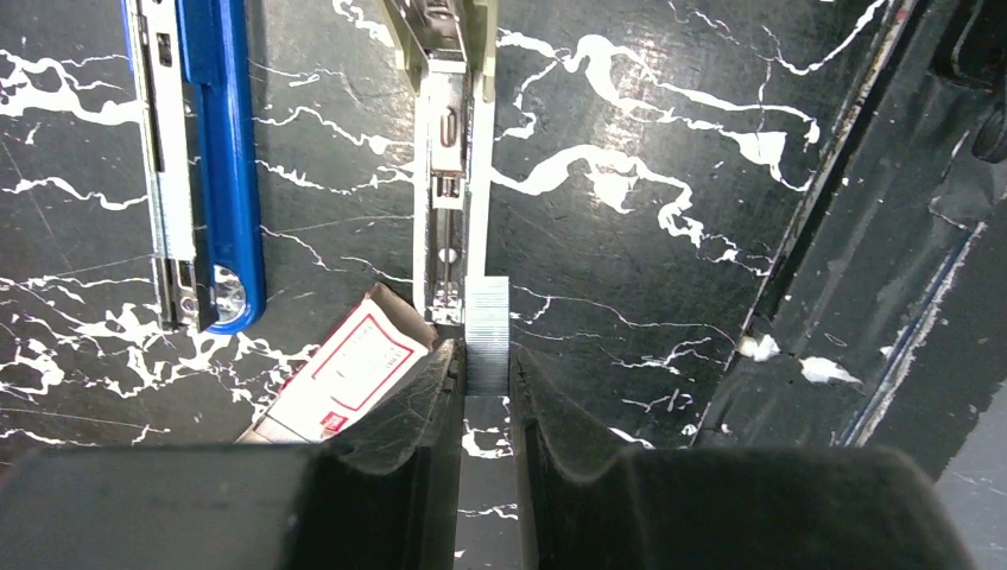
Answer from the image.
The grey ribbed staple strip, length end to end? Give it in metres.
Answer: About 0.032 meters.
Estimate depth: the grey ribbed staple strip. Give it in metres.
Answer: About 0.140 meters.
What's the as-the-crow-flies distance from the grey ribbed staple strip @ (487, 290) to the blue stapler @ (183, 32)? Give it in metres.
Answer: About 0.137 meters.
